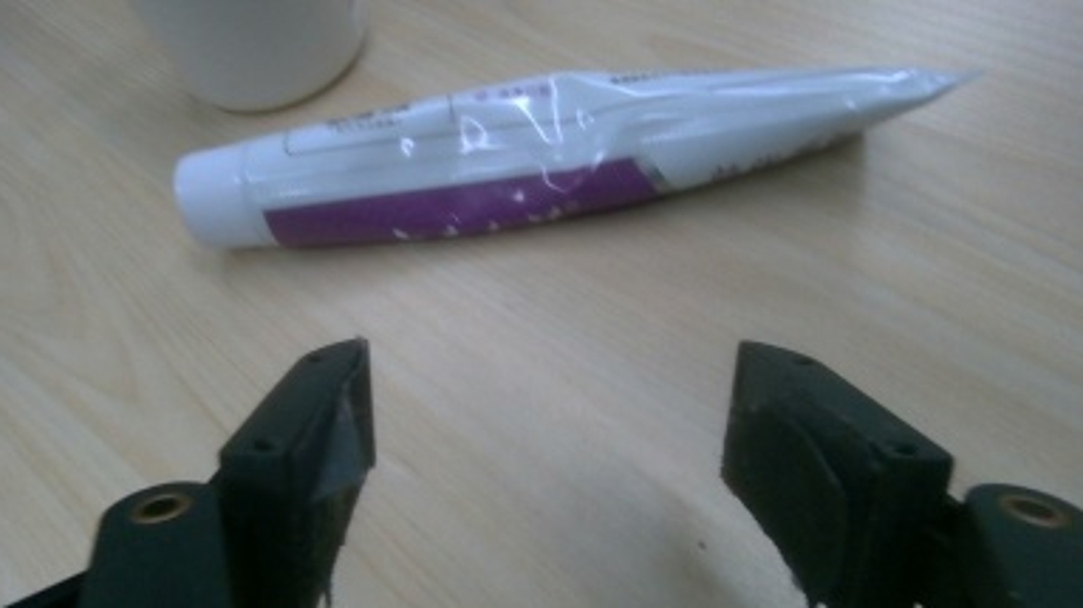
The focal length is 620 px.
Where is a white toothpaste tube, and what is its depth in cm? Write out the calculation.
Location: (549, 148)
Edges: (186, 218), (935, 72)
Size in the image = √((935 − 186)² + (218 − 72)²) = 763 px
Physical size ≈ 19.2 cm
Depth = focal length × physical size / size in the image = 620 × 19.2 / 763 = 15.6 cm
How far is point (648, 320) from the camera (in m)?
0.156
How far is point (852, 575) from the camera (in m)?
0.070
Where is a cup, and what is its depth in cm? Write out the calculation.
Location: (258, 52)
Edges: (168, 55), (354, 55)
Size in the image = 354 − 168 = 186 px
Physical size ≈ 6.0 cm
Depth = focal length × physical size / size in the image = 620 × 6.0 / 186 = 20.0 cm
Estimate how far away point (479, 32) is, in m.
0.221
